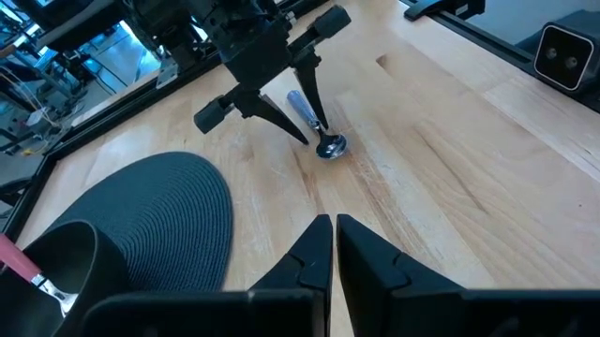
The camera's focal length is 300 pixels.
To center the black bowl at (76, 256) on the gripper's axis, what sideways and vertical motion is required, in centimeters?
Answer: 24.0 cm left, then 12.9 cm down
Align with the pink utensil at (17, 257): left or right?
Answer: left
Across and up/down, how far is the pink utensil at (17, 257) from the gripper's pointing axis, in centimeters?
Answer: 28.6 cm left, then 12.2 cm down
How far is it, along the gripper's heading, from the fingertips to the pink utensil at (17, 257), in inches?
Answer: 5.8 in
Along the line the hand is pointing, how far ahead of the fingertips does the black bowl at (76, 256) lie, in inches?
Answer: 6.3 in
